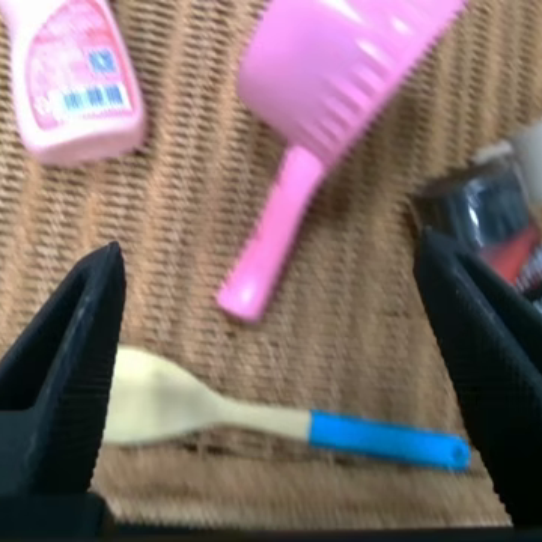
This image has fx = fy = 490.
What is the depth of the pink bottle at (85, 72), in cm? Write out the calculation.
True size: about 5.0 cm
Opposite edges: (12, 87), (130, 63)
Size in the image = sqrt((130 - 12)^2 + (87 - 63)^2) = 120 px
Depth = focal length * true size / size in the image = 490 * 5.0 / 120 = 20.4 cm
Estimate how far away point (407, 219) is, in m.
0.25
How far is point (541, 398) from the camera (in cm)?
7.4
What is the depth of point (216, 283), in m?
0.23
